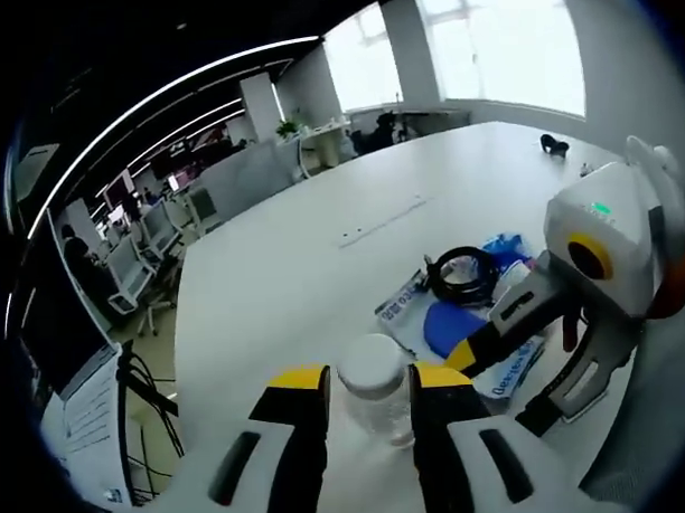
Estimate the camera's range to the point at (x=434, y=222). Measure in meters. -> 0.481
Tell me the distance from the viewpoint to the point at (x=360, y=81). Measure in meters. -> 3.074
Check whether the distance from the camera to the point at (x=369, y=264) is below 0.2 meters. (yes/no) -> No
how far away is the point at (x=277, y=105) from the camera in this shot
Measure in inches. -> 179.2
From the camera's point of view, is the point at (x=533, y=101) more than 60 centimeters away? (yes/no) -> Yes
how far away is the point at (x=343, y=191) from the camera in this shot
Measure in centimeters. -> 76.4
